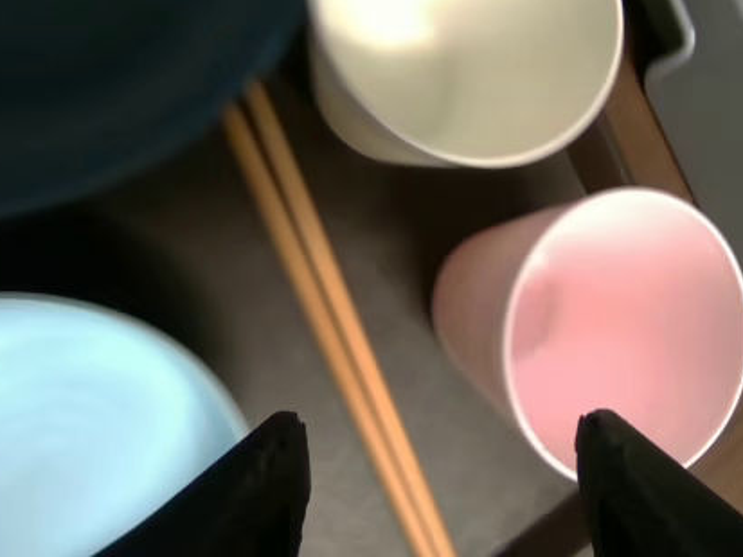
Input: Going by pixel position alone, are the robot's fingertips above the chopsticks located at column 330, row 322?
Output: no
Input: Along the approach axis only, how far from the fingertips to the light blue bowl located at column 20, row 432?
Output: ~5.6 centimetres
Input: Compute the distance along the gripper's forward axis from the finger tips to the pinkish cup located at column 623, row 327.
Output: ~8.8 centimetres
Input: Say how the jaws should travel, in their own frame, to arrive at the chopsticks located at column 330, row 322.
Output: 3.7 centimetres to the left; 4.4 centimetres down; 9.8 centimetres forward
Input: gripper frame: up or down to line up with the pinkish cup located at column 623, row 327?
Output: down
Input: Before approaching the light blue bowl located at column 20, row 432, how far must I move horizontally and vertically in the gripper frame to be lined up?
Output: 12.2 centimetres to the left; 5.5 centimetres down
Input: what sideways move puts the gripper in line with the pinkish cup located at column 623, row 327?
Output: 6.1 centimetres to the right
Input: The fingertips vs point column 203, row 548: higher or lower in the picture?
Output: higher
